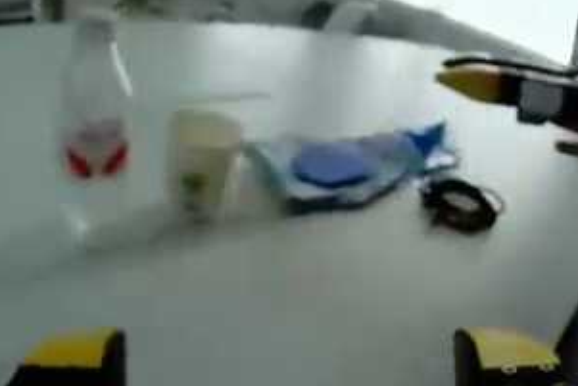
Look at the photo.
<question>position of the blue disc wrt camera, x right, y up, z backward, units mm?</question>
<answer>(37, -1, -473)</answer>
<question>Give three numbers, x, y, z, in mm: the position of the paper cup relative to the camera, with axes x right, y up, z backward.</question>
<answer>(-73, 21, -353)</answer>
